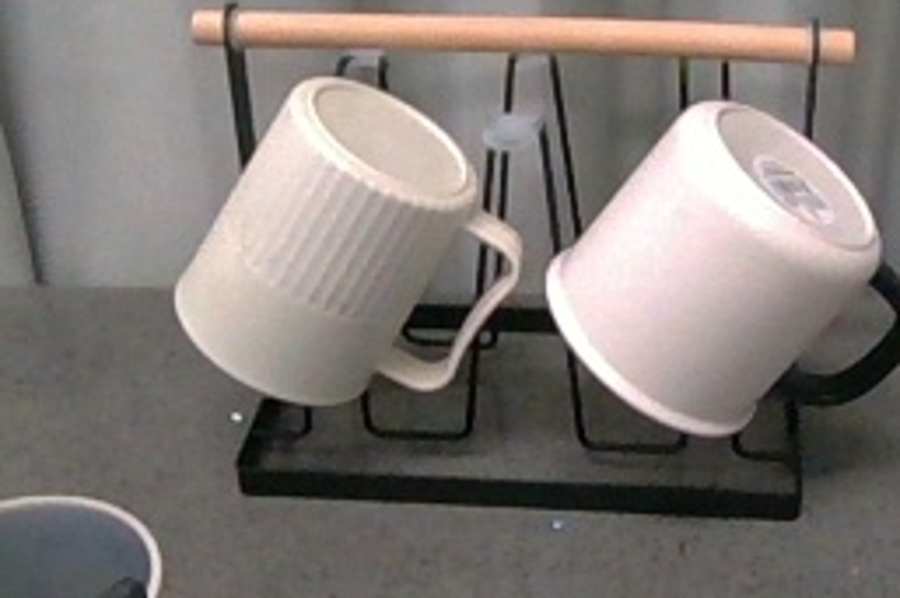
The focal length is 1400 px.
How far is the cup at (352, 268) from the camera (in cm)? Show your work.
Real size ≈ 11.6 cm
Edges: (272, 396), (440, 129)
Apparent size = √((440 − 272)² + (396 − 129)²) = 315 px
Depth = focal length × real size / apparent size = 1400 × 11.6 / 315 = 51.6 cm
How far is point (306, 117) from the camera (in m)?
0.479
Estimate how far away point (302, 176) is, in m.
0.475
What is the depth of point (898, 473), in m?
0.577
